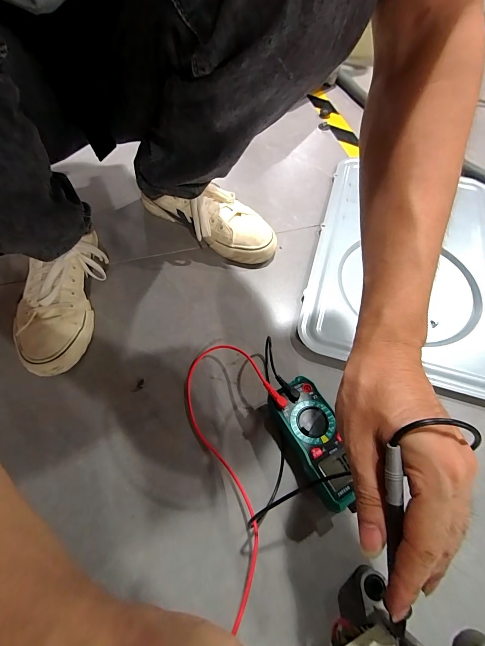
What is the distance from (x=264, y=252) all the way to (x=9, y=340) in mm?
404

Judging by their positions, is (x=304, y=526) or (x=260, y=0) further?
(x=304, y=526)

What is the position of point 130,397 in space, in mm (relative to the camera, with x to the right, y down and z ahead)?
(-147, 98, 400)

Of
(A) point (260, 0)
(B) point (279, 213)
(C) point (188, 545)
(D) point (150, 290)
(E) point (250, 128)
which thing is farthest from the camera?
(B) point (279, 213)

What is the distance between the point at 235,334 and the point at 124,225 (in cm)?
29.9

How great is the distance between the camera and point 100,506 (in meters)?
0.337

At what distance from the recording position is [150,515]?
0.334 m

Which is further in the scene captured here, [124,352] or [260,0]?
[124,352]

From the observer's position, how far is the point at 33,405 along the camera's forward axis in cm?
39.4

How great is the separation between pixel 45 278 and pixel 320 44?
0.395 metres

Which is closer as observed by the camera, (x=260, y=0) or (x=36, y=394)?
(x=260, y=0)

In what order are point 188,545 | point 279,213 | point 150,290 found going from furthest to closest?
point 279,213, point 150,290, point 188,545

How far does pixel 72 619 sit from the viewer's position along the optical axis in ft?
0.413

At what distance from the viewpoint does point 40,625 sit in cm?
12.1

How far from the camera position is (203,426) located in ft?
1.244

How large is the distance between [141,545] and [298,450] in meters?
0.193

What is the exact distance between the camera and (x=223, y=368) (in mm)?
419

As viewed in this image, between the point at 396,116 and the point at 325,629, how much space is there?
17.58 inches

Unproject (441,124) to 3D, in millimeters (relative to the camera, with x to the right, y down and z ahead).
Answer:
(133, -132, 206)

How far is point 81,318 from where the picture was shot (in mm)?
419

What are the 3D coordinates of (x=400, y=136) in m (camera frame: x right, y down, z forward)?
(0.111, -0.131, 0.216)

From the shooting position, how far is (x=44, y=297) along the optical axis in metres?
0.401

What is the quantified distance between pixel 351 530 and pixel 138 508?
0.768 ft
